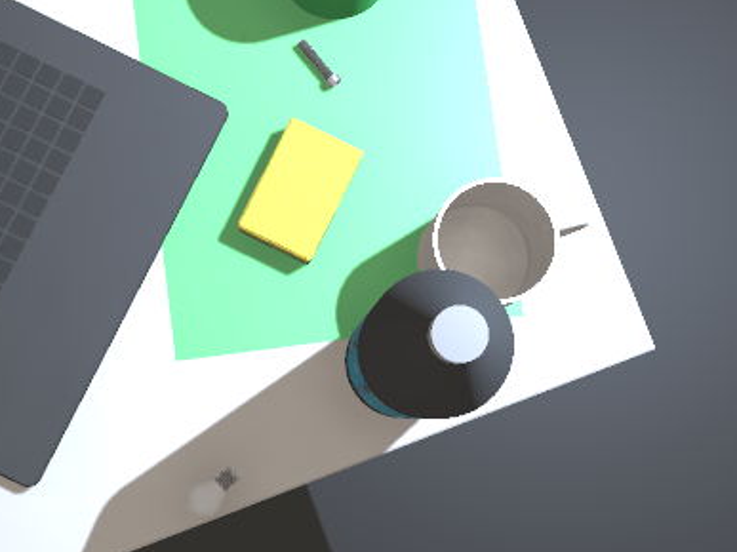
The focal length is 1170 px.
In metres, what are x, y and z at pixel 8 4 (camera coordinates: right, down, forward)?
(-0.284, -0.214, 0.916)

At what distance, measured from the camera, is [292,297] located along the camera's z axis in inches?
36.09

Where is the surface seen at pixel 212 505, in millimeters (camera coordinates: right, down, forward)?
(-117, 171, 871)

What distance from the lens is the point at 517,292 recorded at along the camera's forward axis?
92.0 centimetres

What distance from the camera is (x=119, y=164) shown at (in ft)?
2.977

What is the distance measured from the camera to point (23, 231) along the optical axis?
0.895 meters

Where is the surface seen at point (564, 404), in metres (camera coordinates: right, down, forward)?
(0.255, 0.167, 1.530)

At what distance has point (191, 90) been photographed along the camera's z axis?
91.9 centimetres

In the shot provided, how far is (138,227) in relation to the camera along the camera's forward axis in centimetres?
90.3

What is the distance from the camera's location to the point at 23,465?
87.5 centimetres

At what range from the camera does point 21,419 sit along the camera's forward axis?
0.879 metres

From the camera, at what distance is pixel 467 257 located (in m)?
0.926

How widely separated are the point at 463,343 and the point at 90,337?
15.16 inches
